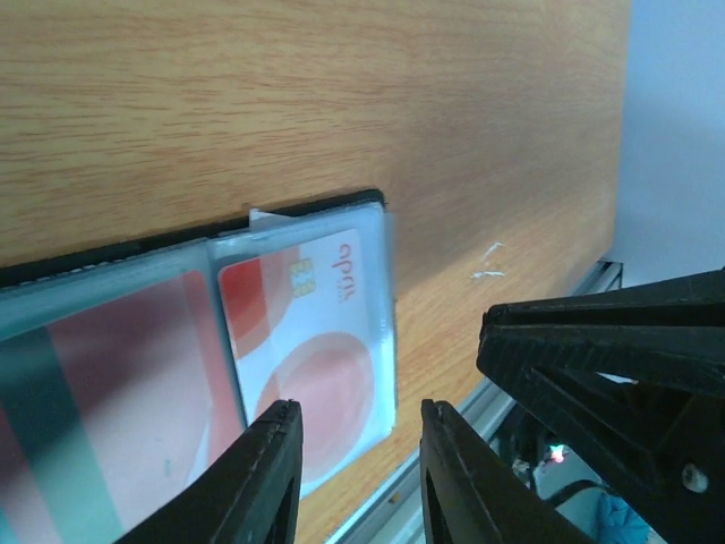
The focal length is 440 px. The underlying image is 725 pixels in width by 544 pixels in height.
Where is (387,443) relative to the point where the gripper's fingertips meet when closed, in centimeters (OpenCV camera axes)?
(1.3, 5.0, 11.6)

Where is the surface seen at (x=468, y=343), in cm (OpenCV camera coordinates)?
(6.6, 4.5, 26.6)

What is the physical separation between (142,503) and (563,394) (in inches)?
4.74

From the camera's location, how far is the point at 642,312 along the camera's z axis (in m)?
0.130

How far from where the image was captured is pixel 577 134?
1.258 ft

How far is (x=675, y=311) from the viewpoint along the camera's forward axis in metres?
0.128

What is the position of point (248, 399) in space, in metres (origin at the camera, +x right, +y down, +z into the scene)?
(-0.032, 0.038, 0.130)

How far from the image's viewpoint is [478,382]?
28.4cm

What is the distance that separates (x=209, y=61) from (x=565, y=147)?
1.067 feet

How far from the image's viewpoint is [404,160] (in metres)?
0.193

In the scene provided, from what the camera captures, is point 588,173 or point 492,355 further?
point 588,173

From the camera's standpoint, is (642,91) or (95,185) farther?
(642,91)

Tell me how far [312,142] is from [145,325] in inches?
3.18

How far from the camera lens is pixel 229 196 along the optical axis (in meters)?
0.129

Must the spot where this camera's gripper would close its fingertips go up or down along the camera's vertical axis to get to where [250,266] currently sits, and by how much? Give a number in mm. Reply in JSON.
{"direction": "up", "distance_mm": 34}

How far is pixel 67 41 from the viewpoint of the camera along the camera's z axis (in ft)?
0.308

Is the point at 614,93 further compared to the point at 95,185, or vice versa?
the point at 614,93

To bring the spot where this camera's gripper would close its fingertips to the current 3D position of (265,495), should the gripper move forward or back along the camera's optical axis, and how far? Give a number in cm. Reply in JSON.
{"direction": "back", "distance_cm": 2.3}

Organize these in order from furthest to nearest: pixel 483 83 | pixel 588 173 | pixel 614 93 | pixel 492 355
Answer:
pixel 614 93 → pixel 588 173 → pixel 483 83 → pixel 492 355

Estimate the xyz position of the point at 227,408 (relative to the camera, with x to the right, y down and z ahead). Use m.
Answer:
(-0.037, 0.039, 0.124)

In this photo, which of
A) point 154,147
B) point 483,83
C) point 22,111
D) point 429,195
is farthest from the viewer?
point 483,83

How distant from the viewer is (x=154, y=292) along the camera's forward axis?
0.106m

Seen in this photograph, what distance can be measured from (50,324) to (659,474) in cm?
16.0

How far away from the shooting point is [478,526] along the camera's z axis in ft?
0.195

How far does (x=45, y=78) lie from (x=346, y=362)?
11.8 centimetres

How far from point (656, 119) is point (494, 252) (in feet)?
1.327

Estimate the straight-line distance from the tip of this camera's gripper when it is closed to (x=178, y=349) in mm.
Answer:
51
